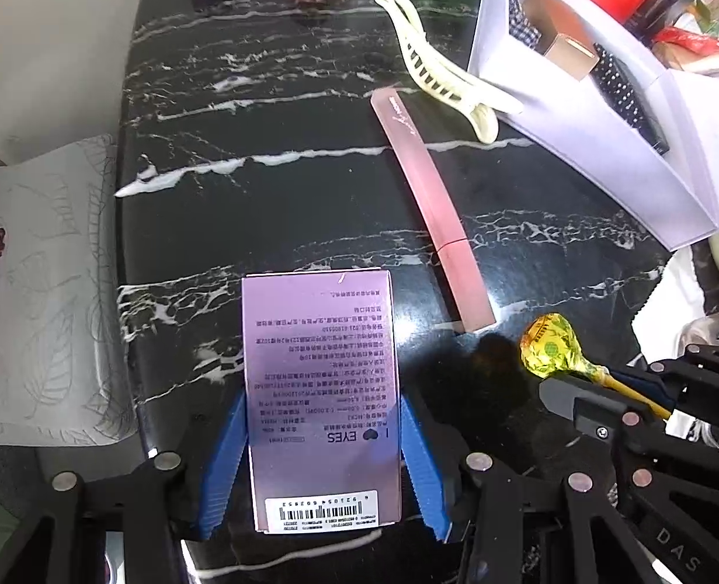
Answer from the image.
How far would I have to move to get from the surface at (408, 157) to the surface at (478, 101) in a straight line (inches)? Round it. 2 in
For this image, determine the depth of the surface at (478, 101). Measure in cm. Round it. 17 cm
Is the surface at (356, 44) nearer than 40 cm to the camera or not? yes
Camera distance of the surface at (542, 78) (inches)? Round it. 6 in
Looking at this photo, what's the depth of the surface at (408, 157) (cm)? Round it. 16 cm
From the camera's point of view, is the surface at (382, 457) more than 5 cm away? yes
